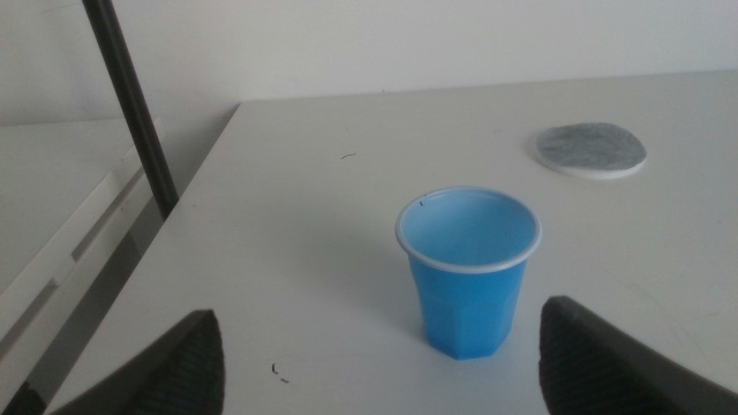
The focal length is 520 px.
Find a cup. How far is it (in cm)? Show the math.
Location: (467, 231)
Edges: (430, 343), (482, 188)
Apparent span = √((482 − 430)² + (343 − 188)²) = 163 px
Real span ≈ 9.2 cm
Distance = focal length × real span ÷ apparent span = 520 × 9.2 ÷ 163 = 29.3 cm
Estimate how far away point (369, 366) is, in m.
0.29
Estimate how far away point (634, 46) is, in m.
0.59
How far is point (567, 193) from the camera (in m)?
0.42
